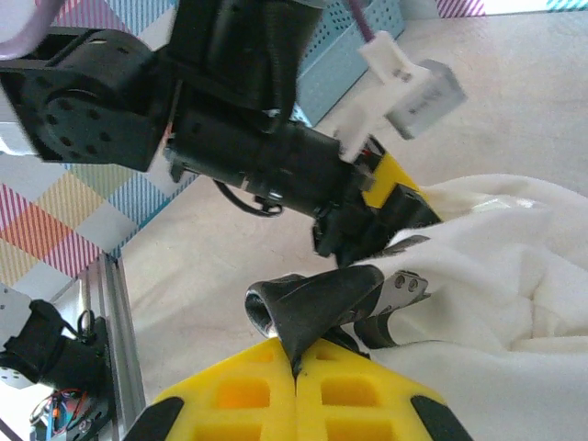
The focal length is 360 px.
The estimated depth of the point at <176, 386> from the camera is 68 mm.
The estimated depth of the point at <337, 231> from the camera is 222 mm.
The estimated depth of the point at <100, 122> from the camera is 187 mm.
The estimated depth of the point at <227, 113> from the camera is 206 mm.
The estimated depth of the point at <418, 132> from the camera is 219 mm.
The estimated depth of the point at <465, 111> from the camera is 434 mm.
